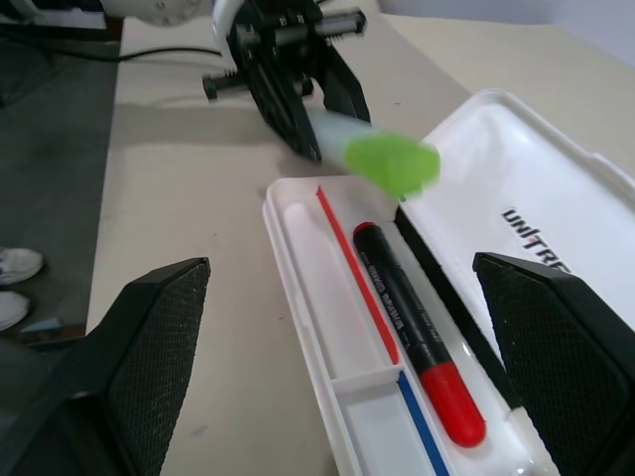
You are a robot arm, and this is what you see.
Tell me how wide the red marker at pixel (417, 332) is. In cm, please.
about 1.8 centimeters

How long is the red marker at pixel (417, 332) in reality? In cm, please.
about 13.1 centimeters

